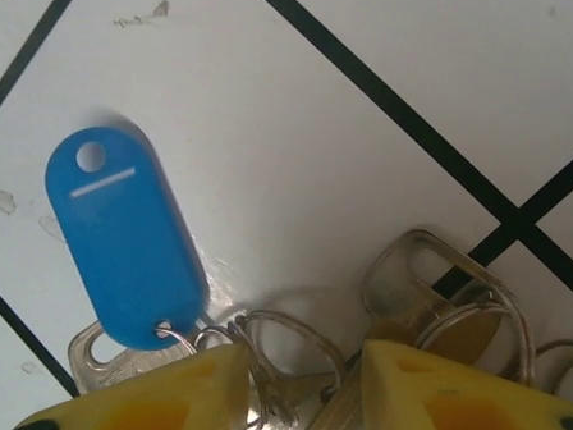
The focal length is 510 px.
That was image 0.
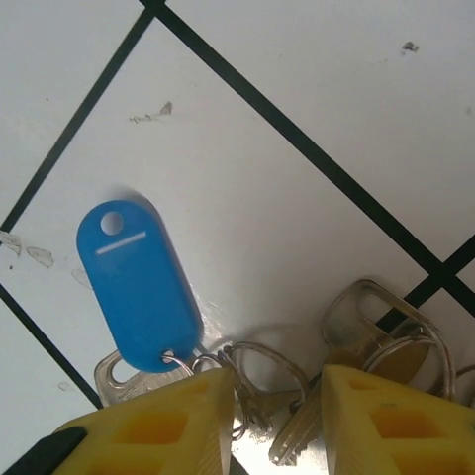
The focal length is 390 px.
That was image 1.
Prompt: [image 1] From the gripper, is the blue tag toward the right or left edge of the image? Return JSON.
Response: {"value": "left"}

